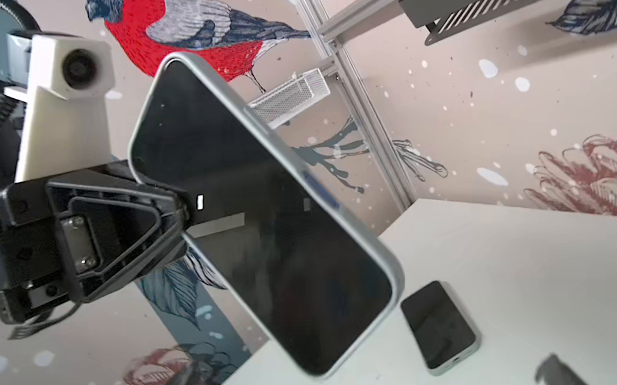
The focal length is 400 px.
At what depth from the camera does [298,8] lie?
85.4 centimetres

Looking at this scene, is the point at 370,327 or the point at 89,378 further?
the point at 89,378

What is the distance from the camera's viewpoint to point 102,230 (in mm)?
244

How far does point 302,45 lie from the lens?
86.4 centimetres

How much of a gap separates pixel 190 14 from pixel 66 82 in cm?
59.9

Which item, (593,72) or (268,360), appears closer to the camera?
(593,72)

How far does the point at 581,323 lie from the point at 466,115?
371mm

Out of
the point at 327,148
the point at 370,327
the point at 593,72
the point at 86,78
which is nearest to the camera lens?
the point at 370,327

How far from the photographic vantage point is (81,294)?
0.811ft

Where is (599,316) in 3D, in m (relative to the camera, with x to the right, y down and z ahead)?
(0.327, 0.131, 0.421)

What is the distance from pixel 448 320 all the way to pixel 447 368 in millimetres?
65

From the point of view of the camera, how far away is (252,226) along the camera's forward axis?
0.666ft

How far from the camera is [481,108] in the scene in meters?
0.647

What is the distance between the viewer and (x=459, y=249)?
2.212 feet

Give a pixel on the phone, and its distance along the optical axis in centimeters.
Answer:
(262,223), 19.9 centimeters

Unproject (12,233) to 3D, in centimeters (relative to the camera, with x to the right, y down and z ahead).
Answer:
(-14.8, 1.8, 23.6)

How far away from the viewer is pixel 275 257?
0.201 meters

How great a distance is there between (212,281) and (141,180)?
0.615m
